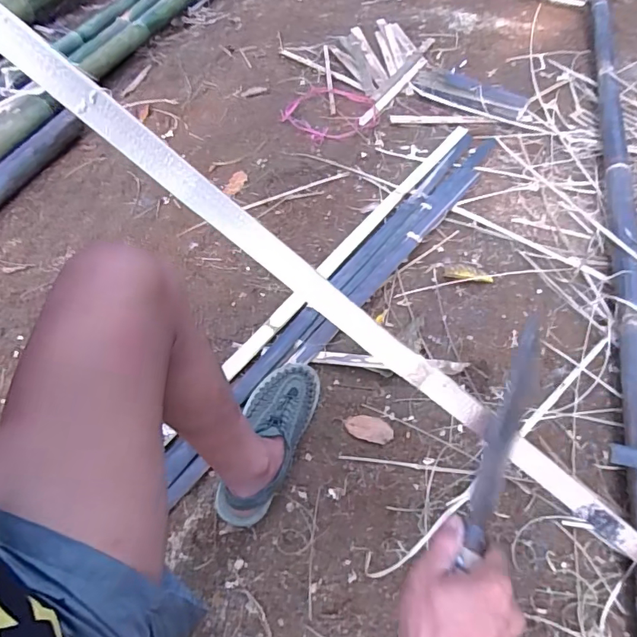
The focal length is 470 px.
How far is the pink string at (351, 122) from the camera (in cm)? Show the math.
Opposite edges: (281, 115), (377, 115)
Physical size ≈ 28.3 cm
Size in the image = 377 - 281 = 96 px
Distance = focal length * physical size / size in the image = 470 * 28.3 / 96 = 138.6 cm
